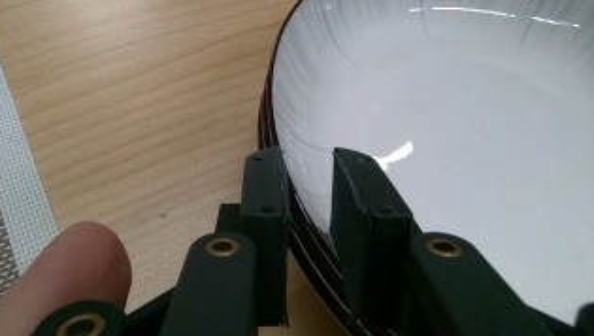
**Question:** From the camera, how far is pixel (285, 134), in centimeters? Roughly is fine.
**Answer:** 14 cm

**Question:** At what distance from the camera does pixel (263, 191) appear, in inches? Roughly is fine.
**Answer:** 3 in

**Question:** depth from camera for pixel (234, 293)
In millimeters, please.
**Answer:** 58 mm

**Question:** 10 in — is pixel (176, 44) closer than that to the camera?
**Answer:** yes

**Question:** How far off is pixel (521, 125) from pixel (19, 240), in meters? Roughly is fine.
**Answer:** 0.20 m

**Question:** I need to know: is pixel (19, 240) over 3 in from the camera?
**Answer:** yes

